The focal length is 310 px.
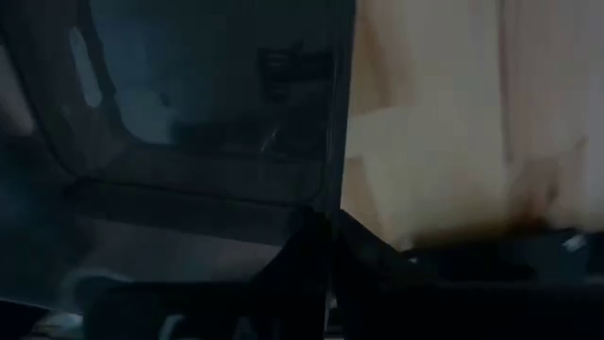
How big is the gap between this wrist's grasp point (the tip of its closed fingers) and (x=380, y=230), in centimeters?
14.3

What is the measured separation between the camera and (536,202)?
0.697ft

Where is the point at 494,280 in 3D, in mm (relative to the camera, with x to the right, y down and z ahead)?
(139, 79, 220)

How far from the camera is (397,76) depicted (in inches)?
7.44

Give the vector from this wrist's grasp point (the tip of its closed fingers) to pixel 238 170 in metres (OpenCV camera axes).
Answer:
(-0.054, -0.020, 0.095)

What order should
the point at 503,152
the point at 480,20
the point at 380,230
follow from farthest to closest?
the point at 380,230 → the point at 503,152 → the point at 480,20

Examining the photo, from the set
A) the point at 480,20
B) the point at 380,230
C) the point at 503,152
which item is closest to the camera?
the point at 480,20

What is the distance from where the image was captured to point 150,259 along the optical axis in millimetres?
175

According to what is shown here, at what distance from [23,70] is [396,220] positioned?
11.00 inches

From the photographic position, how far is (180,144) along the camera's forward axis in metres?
0.210

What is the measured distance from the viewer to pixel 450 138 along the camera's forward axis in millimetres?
201

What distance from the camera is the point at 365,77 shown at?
19.2 centimetres

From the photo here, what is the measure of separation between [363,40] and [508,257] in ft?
0.608

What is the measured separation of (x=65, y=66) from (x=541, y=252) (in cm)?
35.0

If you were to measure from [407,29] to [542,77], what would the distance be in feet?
0.278

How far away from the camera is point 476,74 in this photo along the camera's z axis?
0.182 m

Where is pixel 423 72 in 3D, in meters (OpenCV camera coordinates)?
(0.073, -0.061, 0.186)

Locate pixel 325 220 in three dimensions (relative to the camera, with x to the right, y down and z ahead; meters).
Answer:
(0.006, 0.015, 0.094)

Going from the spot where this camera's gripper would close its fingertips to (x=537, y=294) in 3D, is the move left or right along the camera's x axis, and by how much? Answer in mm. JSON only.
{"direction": "right", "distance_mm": 17}

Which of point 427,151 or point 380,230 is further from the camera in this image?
point 380,230

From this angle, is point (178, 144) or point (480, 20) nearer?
point (480, 20)

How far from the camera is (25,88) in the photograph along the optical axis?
0.667 ft

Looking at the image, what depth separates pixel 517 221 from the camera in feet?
0.722

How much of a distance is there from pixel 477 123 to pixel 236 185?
0.527 ft

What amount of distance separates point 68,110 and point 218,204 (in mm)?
127

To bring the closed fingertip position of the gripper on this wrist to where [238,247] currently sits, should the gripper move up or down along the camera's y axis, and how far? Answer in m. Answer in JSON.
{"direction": "down", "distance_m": 0.024}

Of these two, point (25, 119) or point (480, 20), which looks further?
point (25, 119)
